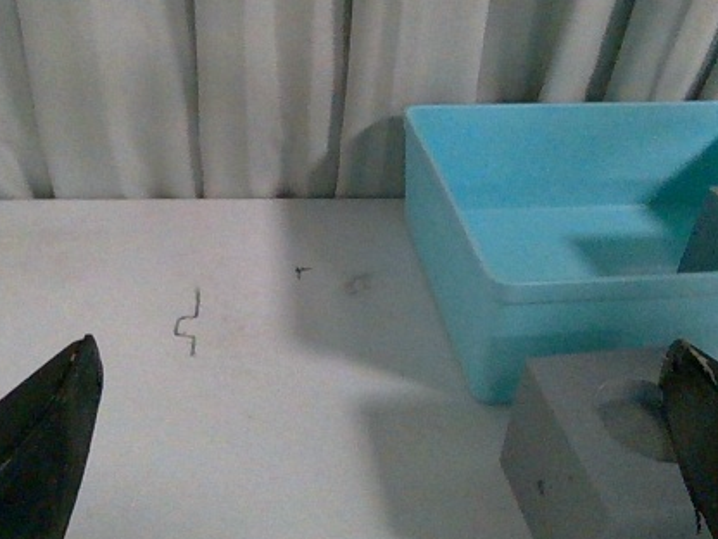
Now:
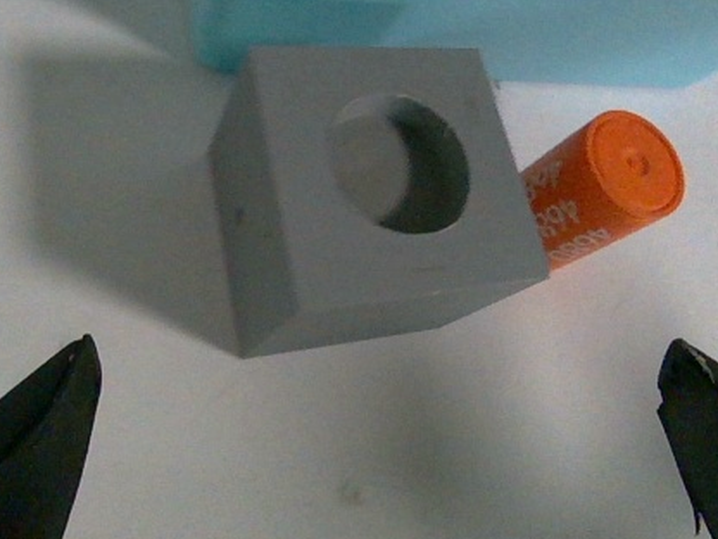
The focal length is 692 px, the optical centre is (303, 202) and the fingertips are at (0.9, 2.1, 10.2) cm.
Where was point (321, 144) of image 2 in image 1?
[592, 415]
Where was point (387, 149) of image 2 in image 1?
[640, 420]
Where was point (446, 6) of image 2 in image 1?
[652, 326]
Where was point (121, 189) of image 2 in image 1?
[445, 490]
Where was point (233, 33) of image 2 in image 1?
[503, 366]
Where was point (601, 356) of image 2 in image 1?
out of view
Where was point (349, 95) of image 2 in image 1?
[602, 380]
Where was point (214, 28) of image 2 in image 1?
[489, 366]
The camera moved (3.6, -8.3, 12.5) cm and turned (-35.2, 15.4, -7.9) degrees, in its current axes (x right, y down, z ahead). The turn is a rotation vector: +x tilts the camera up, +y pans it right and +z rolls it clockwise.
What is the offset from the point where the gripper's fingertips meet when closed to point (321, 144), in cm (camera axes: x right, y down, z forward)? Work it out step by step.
Same point in image 1: (592, 415)
Lens distortion: small
Corrected for the turn = (592, 415) rotated by (35.2, -15.4, 7.9) degrees = (386, -2)
Parallax in y = -2 − 144 = -146 px
Pixels from centre = -2 − 202 = -204 px
Depth = (focal length × move down − pixels from centre × move ahead) / parallax = (692 × (-8.3) − (-204) × 12.5) / (-146) = (-5743.6 − (-2550)) / (-146) = -3193.6 / (-146) = 21.9 cm
Right of the camera = (x − centre x) × depth / focal length = (321 − 303) × 21.9 / 692 = 0.6 cm
Down from the camera = (y − centre y) × depth / focal length = (144 − 202) × 21.9 / 692 = -1.8 cm
From the fingertips = (right, down, depth) − fingertips = (0.6, -1.8, 21.9) − (0.9, 2.1, 10.2) = (-0.3, -3.9, 11.7) cm
Would closing now pinch that exact spot? no
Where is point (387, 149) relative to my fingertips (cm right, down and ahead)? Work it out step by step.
Same point in image 1: (640, 420)
Lens distortion: small
Corrected for the turn = (640, 420) rotated by (35.2, -15.4, 7.9) degrees = (425, 8)
Parallax in y = 8 − 149 = -141 px
Pixels from centre = 8 − 202 = -194 px
Depth = (focal length × move down − pixels from centre × move ahead) / parallax = (692 × (-8.3) − (-194) × 12.5) / (-141) = (-5743.6 − (-2425)) / (-141) = -3318.6 / (-141) = 23.5 cm
Right of the camera = (x − centre x) × depth / focal length = (387 − 303) × 23.5 / 692 = 2.9 cm
Down from the camera = (y − centre y) × depth / focal length = (149 − 202) × 23.5 / 692 = -1.8 cm
From the fingertips = (right, down, depth) − fingertips = (2.9, -1.8, 23.5) − (0.9, 2.1, 10.2) = (2.0, -3.9, 13.3) cm
Would closing now pinch that exact spot? no
